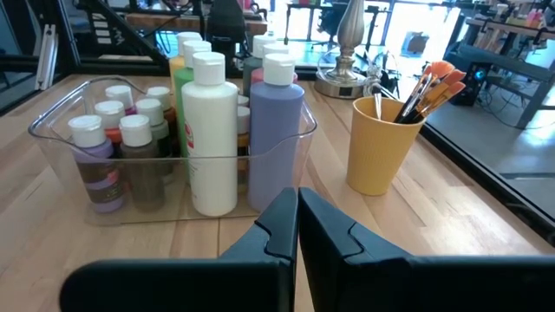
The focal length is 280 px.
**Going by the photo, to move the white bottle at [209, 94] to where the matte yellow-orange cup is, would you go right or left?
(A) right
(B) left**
A

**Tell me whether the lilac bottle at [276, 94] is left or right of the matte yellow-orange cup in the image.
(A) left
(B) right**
A

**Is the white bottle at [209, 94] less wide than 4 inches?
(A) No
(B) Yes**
B

